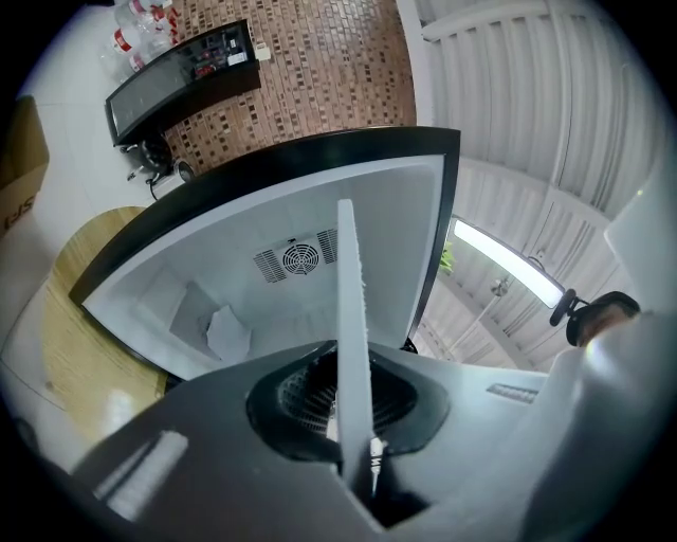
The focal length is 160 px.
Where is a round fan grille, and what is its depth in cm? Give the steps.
Location: (299, 260)
Endpoints: (282, 258), (318, 258)
Size in the image = 318 - 282 = 36 px
Physical size ≈ 7.5 cm
Distance from the camera = focal length × physical size / size in the image = 160 × 7.5 / 36 = 33.3 cm
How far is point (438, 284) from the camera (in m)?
2.377
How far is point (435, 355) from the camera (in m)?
2.696
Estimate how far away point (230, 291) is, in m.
0.326
